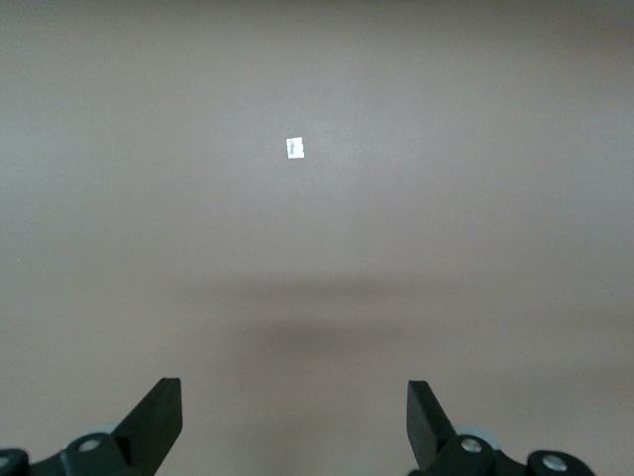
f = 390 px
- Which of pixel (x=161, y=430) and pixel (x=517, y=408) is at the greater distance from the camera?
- Pixel (x=517, y=408).
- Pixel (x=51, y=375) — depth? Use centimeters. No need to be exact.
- 64 cm.
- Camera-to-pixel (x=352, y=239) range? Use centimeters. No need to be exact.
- 60 cm.
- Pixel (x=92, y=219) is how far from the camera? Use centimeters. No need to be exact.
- 60 cm.
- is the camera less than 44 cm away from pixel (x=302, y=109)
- No.
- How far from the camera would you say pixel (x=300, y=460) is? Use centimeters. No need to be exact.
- 65 cm.
